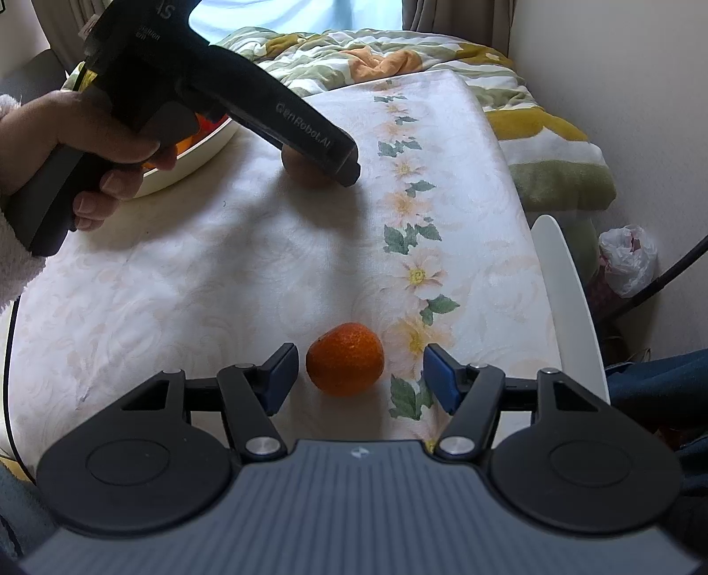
[request] Estimate the camera's range to the spot at pixel (354, 508). I need it in m. Tell me briefly.
[reply] Close to 0.042m.
[request] For this image, is the camera closer to the small tangerine at pixel (345, 358) or not, when compared with the spot at pixel (132, 248)?
[reply] Yep.
[request] How far into the scene is the spot at pixel (469, 178), counting from the camera? I need it in m. Tell me briefly.
[reply] The depth is 0.225m.
[request] What depth would a depth sensor at the camera report for the spot at pixel (469, 76)? I need it in m. Tell me briefly.
[reply] It's about 0.702m away.
